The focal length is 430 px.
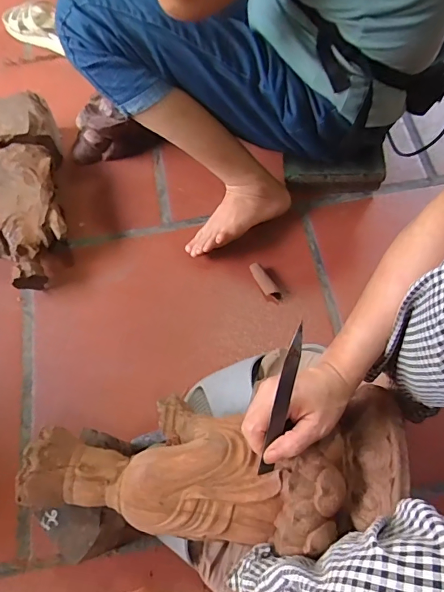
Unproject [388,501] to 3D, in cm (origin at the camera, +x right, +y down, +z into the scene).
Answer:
(15.8, 19.5, 39.9)

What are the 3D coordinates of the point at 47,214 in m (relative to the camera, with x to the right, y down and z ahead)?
(-0.292, -0.135, 0.739)

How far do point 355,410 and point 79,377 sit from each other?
424mm

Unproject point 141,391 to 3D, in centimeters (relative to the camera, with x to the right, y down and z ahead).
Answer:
(-12.9, 15.5, 69.5)

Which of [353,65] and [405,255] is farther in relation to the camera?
[353,65]

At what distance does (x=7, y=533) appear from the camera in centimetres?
61.7

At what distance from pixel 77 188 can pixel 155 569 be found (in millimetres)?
672

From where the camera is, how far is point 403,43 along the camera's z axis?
56.1 cm

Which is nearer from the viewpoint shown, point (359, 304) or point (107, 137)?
point (359, 304)

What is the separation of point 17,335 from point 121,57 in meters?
0.467

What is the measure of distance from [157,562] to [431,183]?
818 millimetres

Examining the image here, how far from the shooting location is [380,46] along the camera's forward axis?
0.565m

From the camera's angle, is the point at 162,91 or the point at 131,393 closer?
the point at 162,91

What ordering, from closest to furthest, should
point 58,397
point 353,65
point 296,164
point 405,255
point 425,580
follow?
1. point 425,580
2. point 405,255
3. point 353,65
4. point 58,397
5. point 296,164

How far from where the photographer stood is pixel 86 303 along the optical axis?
28.63 inches

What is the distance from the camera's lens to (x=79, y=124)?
32.87 inches

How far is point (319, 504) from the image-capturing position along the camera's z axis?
40.4 centimetres

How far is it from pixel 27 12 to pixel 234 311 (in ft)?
2.639

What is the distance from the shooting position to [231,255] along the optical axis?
30.93 inches

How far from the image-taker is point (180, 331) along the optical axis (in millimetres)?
708

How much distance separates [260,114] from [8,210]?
445 millimetres

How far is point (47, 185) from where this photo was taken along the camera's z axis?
767mm

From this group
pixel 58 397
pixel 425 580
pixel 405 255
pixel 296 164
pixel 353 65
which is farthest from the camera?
pixel 296 164
